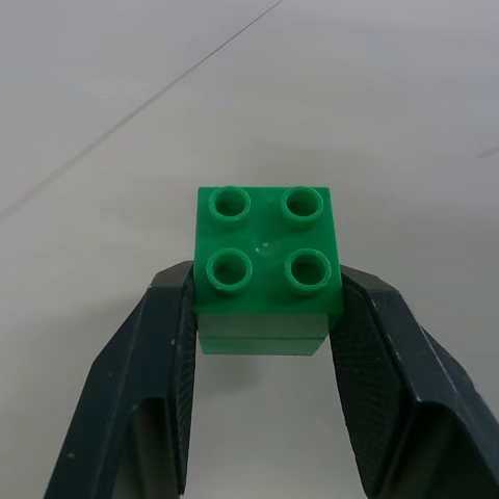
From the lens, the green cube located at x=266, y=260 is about 9 cm away.
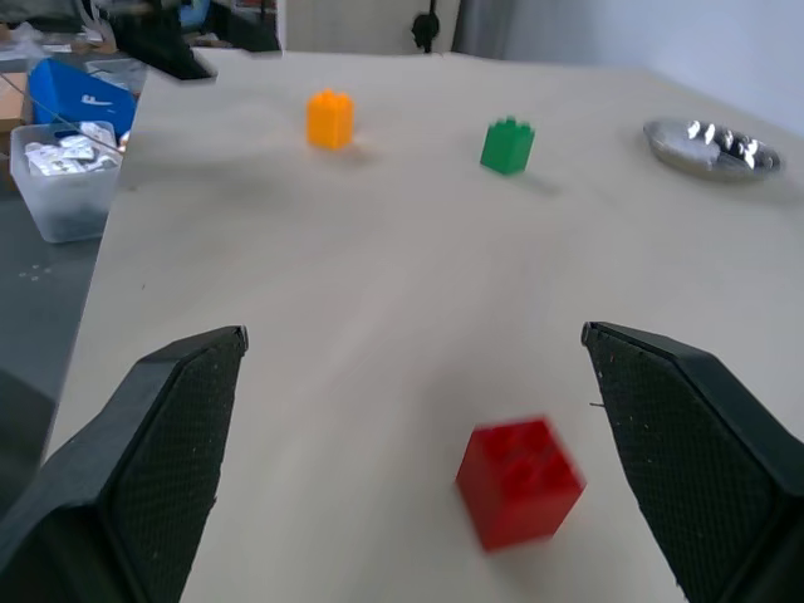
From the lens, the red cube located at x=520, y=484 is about 17 cm away.
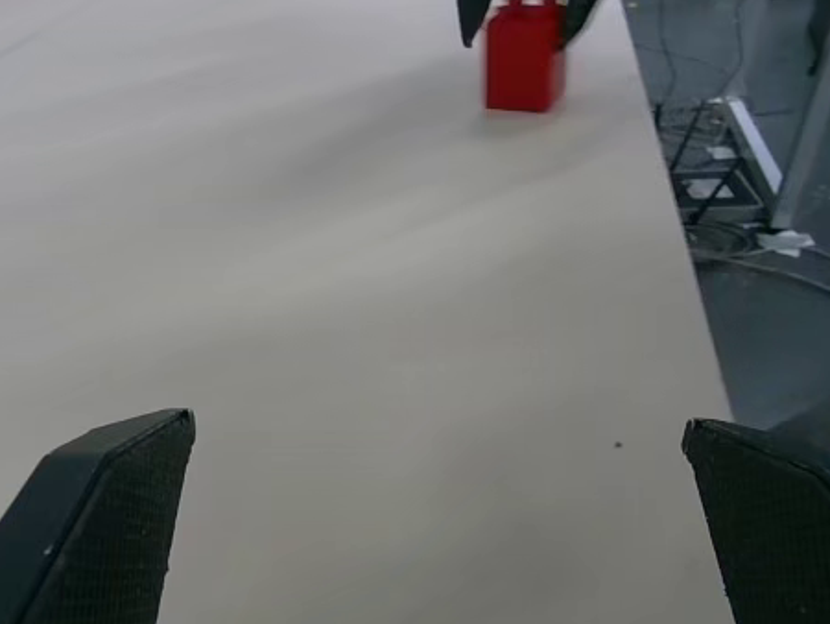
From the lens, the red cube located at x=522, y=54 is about 32 cm away.
